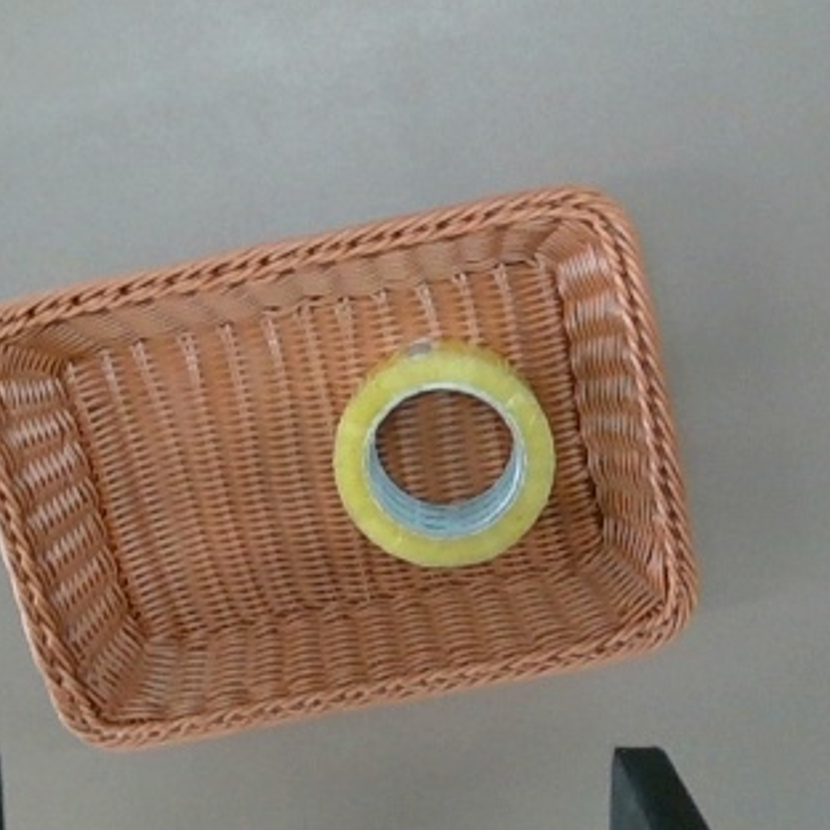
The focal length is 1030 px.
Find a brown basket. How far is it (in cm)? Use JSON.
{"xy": [150, 416], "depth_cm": 57.0}
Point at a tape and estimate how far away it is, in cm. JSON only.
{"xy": [440, 536], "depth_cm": 54.0}
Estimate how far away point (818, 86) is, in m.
0.538
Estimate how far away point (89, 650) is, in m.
0.555
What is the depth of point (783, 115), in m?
0.541
